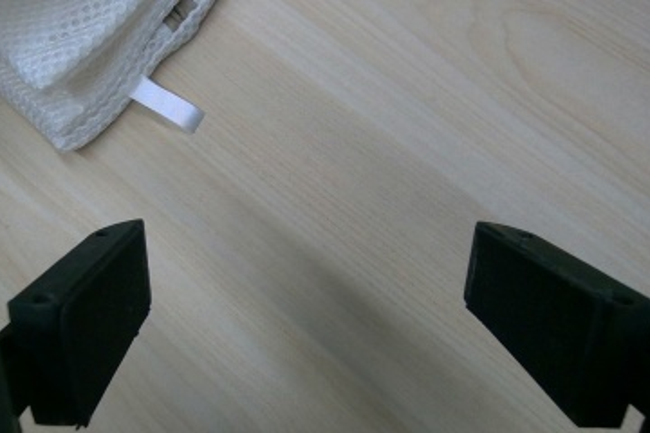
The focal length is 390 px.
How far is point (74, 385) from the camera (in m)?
0.06
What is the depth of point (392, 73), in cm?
15.7
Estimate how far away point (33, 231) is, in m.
0.17
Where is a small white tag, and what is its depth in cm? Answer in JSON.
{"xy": [150, 94], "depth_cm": 16.4}
